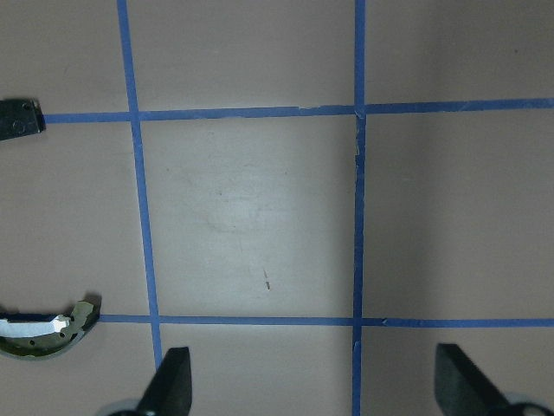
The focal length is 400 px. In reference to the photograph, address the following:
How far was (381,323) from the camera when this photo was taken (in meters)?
0.462

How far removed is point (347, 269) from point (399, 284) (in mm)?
61

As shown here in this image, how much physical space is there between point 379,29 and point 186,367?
1.207ft

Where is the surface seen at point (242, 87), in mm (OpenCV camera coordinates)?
(-38, -127, 416)

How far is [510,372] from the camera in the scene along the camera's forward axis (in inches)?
18.24

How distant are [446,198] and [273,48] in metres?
0.238

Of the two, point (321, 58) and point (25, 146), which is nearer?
point (321, 58)

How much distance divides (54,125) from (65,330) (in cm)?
23.3

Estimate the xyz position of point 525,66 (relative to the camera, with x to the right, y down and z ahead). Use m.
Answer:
(0.240, -0.140, 0.391)

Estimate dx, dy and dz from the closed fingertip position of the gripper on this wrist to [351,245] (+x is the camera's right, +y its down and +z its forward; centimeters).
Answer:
(6.8, -1.8, 28.4)

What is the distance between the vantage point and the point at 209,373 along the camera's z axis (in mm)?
494

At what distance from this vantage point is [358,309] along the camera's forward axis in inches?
18.13

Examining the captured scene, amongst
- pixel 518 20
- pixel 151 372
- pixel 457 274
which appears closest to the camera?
pixel 518 20

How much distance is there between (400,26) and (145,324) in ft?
1.422

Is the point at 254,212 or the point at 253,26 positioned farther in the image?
the point at 254,212

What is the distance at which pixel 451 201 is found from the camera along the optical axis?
42.5 centimetres

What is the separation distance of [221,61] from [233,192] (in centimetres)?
13.7

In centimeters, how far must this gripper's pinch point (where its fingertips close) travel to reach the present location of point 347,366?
34.9

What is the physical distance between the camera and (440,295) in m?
0.450

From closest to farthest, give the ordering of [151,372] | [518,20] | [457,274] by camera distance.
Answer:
1. [518,20]
2. [457,274]
3. [151,372]

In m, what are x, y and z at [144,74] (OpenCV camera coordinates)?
(-0.141, -0.142, 0.421)

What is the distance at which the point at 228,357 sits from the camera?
0.487m

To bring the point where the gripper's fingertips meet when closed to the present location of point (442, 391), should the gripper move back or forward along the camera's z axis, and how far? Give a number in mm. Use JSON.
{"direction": "back", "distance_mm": 22}

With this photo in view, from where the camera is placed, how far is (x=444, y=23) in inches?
15.27

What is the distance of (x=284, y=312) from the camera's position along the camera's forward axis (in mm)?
468

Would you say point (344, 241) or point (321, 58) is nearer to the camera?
point (321, 58)

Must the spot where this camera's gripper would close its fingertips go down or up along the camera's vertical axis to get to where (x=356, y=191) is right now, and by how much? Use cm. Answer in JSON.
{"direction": "up", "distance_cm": 7.7}
